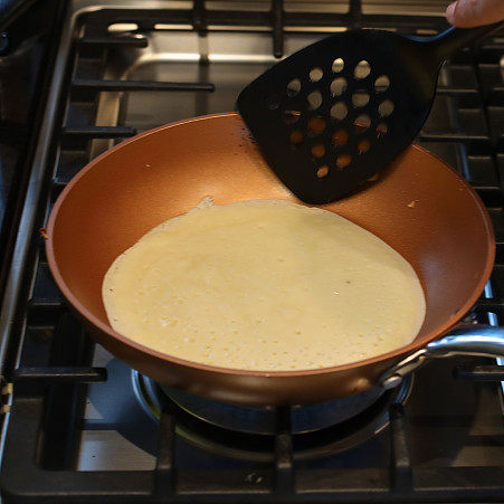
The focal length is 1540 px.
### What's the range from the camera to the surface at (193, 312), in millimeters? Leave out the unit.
896

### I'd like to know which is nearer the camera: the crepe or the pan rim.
pan rim

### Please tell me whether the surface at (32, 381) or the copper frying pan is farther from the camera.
copper frying pan

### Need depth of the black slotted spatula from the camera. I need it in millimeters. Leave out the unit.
978

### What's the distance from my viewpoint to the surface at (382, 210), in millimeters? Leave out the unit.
994

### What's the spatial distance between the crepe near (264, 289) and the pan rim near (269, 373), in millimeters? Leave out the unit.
139

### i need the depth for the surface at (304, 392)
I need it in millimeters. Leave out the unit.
807

